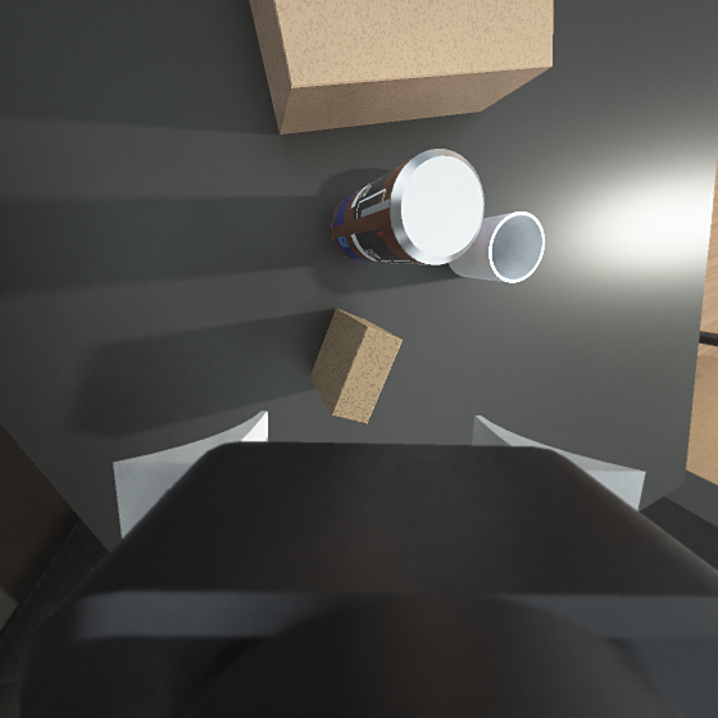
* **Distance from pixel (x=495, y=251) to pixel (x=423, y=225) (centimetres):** 19.1
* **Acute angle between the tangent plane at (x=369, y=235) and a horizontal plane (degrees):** 90
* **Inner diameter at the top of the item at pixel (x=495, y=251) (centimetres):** 4.9
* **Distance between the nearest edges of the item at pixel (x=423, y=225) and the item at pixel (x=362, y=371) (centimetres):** 4.3
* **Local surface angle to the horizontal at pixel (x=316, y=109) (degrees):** 90
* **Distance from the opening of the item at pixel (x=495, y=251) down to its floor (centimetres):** 5.8
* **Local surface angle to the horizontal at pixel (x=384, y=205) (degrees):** 89
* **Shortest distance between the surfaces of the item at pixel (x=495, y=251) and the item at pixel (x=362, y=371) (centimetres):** 9.7
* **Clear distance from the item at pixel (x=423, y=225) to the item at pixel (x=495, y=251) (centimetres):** 5.9
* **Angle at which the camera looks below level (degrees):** 66
